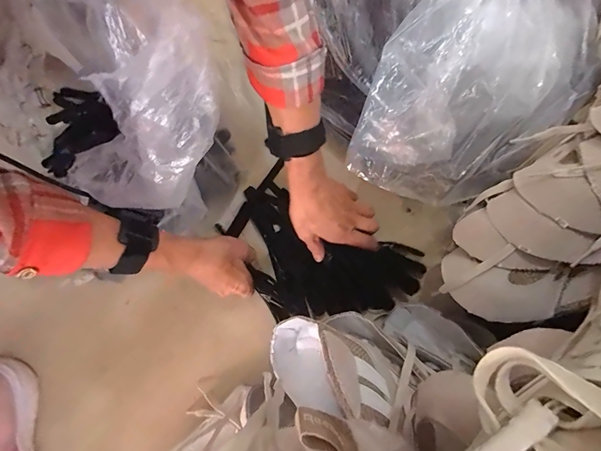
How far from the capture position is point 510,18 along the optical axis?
36.8 cm

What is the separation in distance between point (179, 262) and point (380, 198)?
11.87 inches

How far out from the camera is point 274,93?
1.012 feet

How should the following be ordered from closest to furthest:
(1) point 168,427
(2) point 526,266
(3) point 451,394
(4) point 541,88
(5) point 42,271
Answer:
(3) point 451,394, (5) point 42,271, (2) point 526,266, (4) point 541,88, (1) point 168,427

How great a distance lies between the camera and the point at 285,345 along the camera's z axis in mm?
399

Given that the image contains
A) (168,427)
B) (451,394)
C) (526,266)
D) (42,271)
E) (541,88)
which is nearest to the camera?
(451,394)

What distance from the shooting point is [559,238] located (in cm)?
29.6

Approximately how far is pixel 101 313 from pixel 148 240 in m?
0.214

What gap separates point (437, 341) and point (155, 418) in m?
0.361

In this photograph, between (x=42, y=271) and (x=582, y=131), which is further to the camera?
(x=582, y=131)

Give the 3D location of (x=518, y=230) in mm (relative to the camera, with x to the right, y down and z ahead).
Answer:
(193, 4, 313)

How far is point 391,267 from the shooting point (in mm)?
484

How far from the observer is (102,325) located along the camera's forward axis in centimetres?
46.9

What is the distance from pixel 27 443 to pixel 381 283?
18.80 inches

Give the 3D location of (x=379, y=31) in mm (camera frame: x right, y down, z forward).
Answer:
(84, -206, 376)

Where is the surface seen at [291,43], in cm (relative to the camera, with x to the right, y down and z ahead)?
(-0.7, -14.1, 27.5)

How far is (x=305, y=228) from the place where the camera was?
41.9cm

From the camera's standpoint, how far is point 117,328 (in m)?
0.470

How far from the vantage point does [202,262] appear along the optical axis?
1.213 feet

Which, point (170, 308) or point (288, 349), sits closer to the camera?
point (288, 349)

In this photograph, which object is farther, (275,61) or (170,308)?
(170,308)

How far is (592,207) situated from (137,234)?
38.8cm

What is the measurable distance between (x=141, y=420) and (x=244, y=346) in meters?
0.153
